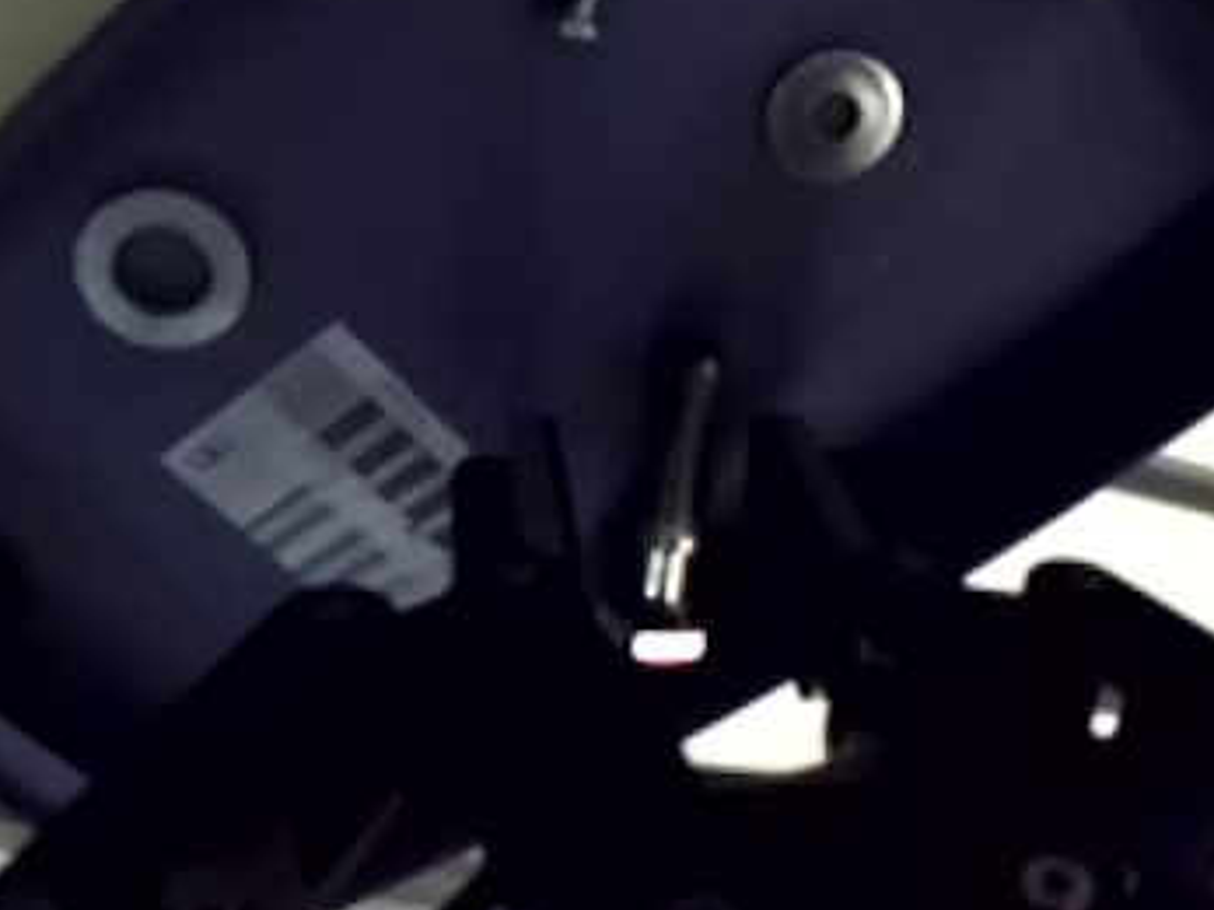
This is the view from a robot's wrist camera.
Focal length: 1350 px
Q: Find the true width of the small washer located at [180, 313]. (in inches) Format: JSON
A: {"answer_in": 0.9}
Q: Tell me how far into the scene the white barcode label located at [327, 456] sits, measured from the camera. (in inches) Format: JSON
A: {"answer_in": 7.5}
